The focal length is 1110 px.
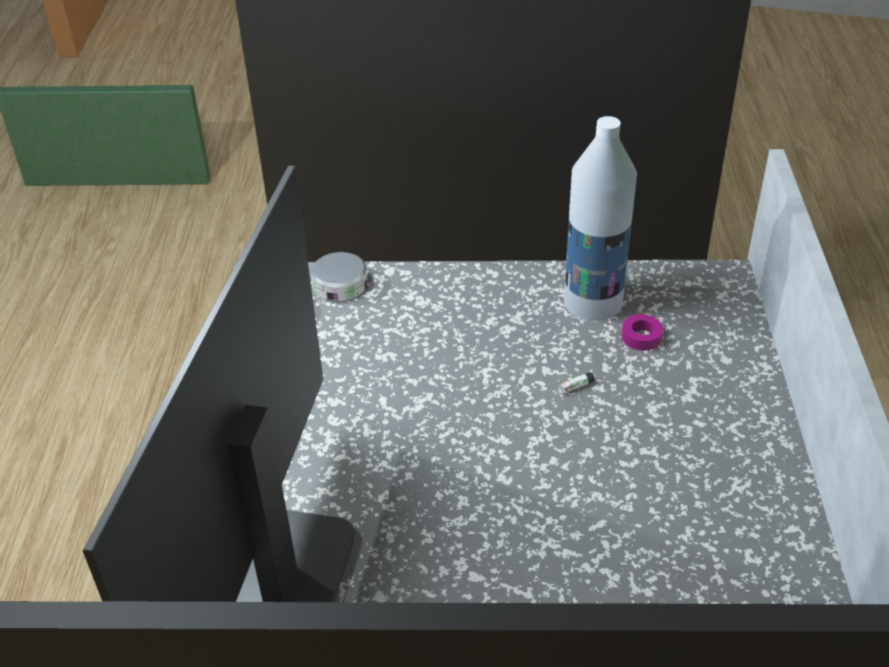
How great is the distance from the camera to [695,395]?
5.009 feet

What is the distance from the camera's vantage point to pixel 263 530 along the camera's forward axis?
1.19 metres

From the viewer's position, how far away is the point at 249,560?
1.22m

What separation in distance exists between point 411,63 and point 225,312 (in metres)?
0.96

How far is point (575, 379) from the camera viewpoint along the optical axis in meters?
1.53

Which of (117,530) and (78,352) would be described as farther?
(78,352)

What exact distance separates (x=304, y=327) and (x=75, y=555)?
1.11 m

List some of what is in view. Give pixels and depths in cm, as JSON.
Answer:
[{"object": "bottle", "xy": [599, 226], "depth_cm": 153.2}, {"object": "can", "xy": [339, 276], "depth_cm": 168.3}]

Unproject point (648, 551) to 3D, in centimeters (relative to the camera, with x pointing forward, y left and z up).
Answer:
(133.4, -24.5, -26.1)

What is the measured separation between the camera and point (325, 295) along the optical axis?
168.8 centimetres

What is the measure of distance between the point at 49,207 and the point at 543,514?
7.093 feet

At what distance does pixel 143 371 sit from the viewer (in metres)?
2.57

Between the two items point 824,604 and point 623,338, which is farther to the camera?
point 623,338

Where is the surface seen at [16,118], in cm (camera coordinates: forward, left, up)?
(300.0, 115.6, 58.1)

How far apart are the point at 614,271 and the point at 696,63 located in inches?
20.09

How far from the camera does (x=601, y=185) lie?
149.2 cm

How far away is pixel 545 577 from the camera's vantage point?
1.31m
